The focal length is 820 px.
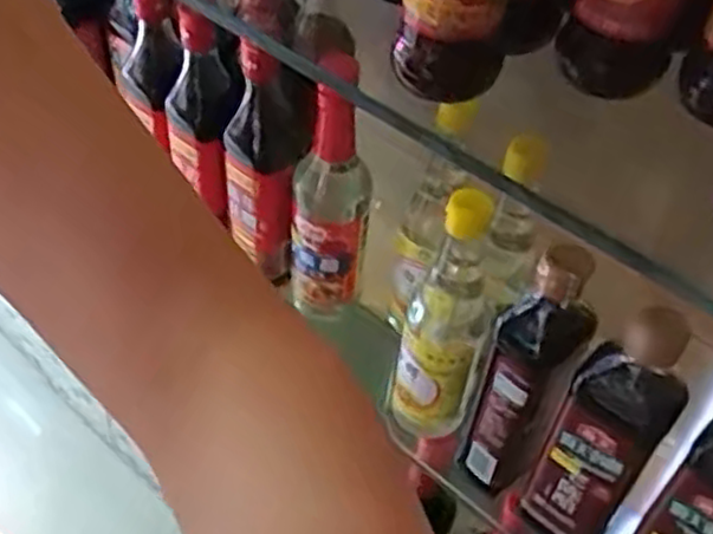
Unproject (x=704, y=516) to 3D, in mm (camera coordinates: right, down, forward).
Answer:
(210, 151, 506)

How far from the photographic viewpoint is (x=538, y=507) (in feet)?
2.03

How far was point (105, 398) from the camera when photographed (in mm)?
285

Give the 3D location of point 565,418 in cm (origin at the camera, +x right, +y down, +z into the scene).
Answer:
(13.4, 9.7, 53.3)

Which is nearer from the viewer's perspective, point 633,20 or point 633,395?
point 633,20

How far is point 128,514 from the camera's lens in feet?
5.13

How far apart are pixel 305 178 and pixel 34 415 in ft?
4.67

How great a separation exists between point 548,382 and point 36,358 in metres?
1.32

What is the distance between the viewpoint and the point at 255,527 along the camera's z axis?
25.9 cm

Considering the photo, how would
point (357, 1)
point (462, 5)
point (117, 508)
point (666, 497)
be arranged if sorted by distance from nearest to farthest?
point (462, 5) → point (666, 497) → point (357, 1) → point (117, 508)

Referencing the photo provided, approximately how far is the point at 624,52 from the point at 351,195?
24.8 centimetres

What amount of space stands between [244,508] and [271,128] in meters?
0.48

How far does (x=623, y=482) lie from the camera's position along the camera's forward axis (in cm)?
53.2

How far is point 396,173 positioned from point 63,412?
1.03 metres

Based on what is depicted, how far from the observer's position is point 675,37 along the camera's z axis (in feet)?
1.50

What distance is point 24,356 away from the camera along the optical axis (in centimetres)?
167.6

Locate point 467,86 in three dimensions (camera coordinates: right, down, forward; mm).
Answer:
(63, -102, 467)

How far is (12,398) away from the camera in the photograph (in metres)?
1.89

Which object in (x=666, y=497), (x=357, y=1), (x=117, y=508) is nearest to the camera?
(x=666, y=497)

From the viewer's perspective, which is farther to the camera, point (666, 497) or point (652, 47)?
point (666, 497)

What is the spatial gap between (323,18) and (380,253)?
318 mm

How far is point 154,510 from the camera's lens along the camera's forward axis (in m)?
1.55

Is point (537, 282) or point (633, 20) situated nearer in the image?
point (633, 20)
